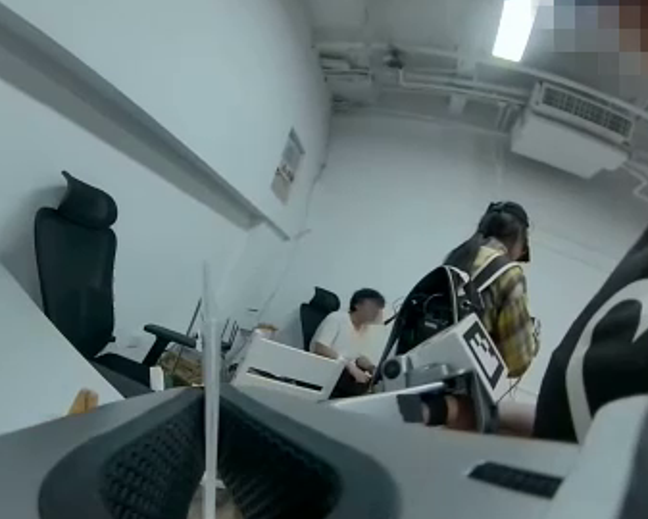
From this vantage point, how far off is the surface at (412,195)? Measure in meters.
Estimated at 2.779 meters.

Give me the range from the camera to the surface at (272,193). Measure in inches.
Depth: 84.1 inches.

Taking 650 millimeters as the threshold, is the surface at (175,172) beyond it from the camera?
Yep.

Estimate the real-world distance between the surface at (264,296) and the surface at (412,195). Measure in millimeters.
I get 1666 millimeters.

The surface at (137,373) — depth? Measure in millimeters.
Depth: 897 millimeters.

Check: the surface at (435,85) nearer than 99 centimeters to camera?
Nope.

